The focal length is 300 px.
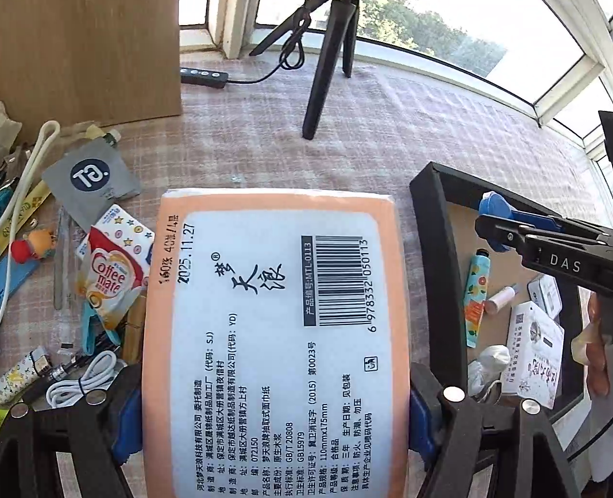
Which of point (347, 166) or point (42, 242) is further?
point (347, 166)

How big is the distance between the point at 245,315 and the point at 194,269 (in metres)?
0.020

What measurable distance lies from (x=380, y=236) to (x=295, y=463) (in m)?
0.070

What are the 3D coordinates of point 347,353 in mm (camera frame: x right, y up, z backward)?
(12, -28, -77)

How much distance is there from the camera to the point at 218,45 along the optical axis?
32.0 cm

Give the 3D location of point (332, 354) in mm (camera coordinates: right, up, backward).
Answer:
(7, -28, -76)

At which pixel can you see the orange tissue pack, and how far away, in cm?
(274, 342), 7.5 cm

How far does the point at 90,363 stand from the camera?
16.5 cm

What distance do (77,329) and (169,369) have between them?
174 mm

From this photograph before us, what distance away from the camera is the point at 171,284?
3.04 inches

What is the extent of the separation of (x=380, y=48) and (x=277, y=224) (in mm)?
489

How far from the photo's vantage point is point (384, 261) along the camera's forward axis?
87 millimetres

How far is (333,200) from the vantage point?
0.092 m

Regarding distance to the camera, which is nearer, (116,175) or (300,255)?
(300,255)

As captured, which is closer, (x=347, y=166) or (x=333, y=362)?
(x=333, y=362)

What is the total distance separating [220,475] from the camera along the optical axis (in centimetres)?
6.0

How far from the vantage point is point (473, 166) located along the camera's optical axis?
0.396 metres

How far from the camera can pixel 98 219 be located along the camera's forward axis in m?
0.194
